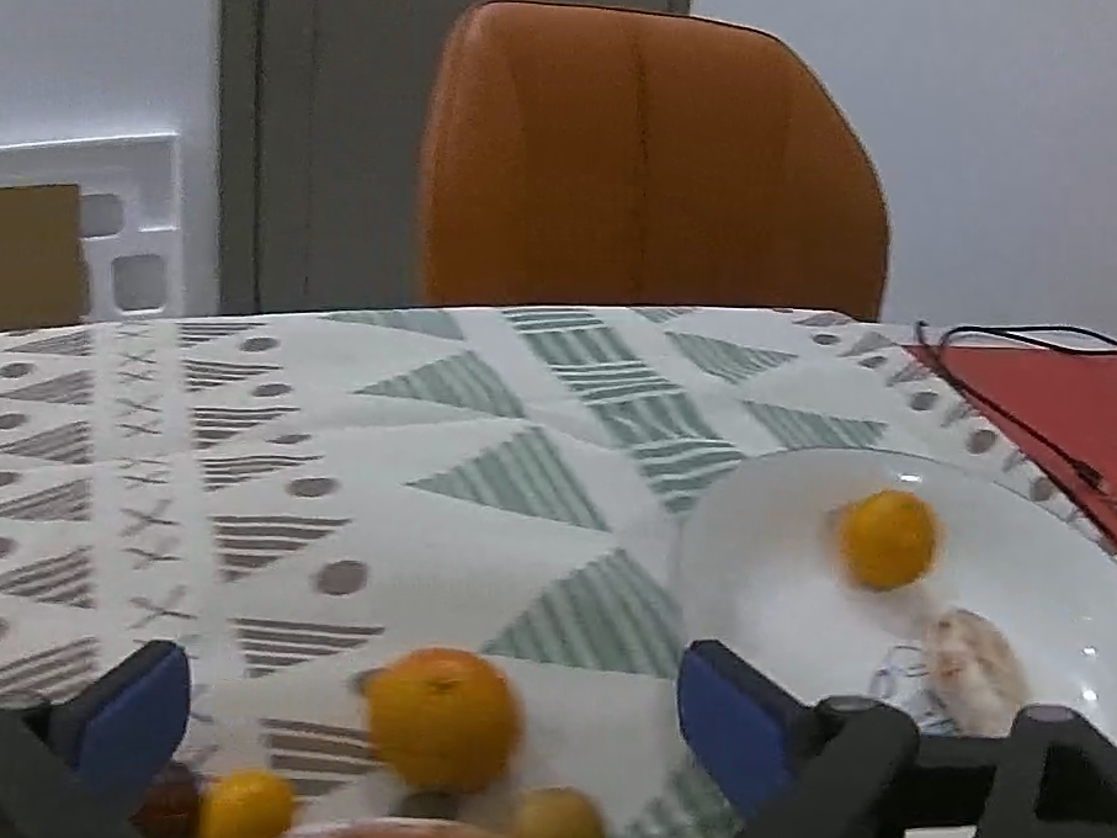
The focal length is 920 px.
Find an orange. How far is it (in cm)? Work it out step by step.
Pixel: (445, 724)
Edges: (367, 720), (520, 720)
Apparent span = 520 - 367 = 153 px
Physical span ≈ 4.1 cm
Distance from the camera = focal length × physical span / apparent span = 920 × 4.1 / 153 = 24.7 cm
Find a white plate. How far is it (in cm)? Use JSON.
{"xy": [759, 579], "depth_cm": 30.9}
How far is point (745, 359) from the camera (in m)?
0.488
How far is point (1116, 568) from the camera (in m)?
0.286
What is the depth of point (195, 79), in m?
1.487
